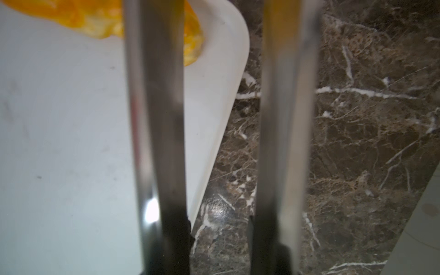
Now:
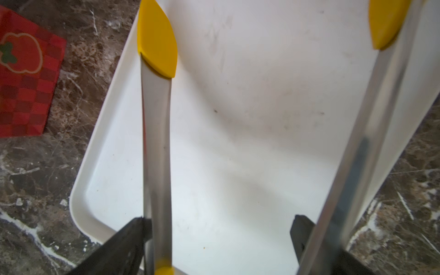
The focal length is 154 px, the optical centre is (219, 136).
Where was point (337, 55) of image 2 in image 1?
[123, 94]
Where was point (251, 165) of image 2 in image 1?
[86, 207]
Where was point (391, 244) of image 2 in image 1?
[225, 231]
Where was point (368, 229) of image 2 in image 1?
[205, 226]
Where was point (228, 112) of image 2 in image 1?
[41, 168]
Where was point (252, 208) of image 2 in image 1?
[103, 240]
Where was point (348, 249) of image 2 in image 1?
[195, 245]
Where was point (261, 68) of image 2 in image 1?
[54, 120]
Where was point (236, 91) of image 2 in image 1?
[40, 147]
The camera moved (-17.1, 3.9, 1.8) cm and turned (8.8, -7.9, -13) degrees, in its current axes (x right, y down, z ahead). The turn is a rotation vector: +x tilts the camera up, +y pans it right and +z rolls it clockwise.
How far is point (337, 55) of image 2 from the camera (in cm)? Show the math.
Match in image 1: (123, 94)
Lens distortion: small, but non-square pixels can throw off triangulation
Depth: about 14.2 cm
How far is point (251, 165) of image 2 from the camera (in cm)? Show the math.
Match in image 1: (86, 207)
Lens distortion: small, but non-square pixels can throw off triangulation
Depth: about 15.9 cm
